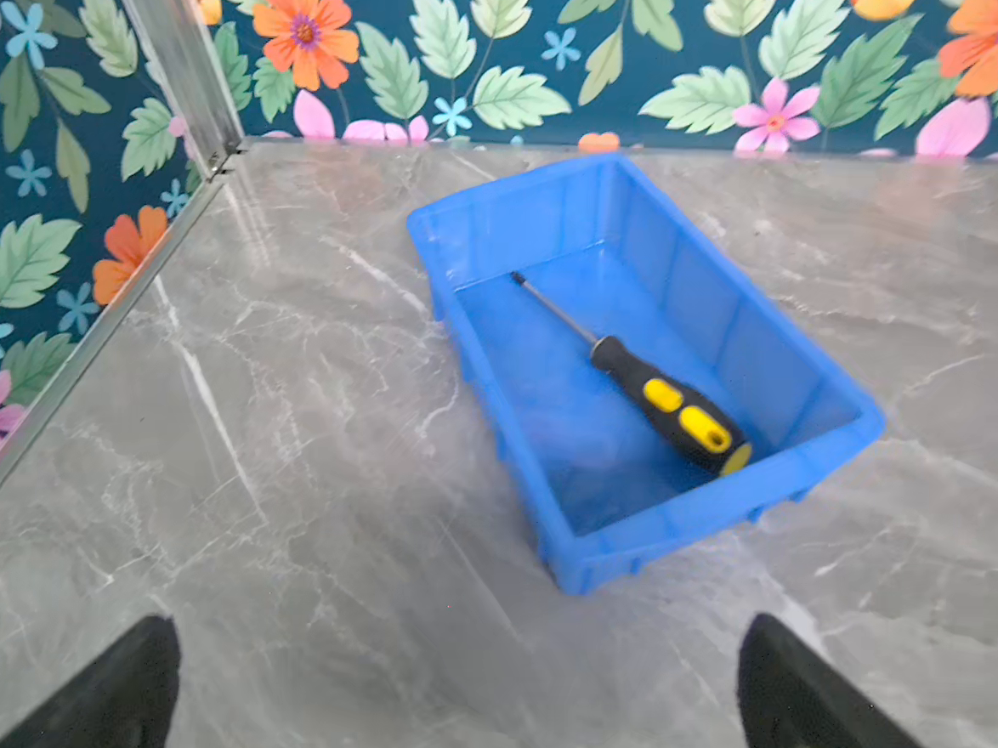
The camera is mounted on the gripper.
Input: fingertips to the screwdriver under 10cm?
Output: no
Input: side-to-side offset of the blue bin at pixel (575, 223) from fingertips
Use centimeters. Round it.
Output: right by 7
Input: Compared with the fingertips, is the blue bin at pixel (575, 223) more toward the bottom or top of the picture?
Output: top
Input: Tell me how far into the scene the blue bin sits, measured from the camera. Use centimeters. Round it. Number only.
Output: 35
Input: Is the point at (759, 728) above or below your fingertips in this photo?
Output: below
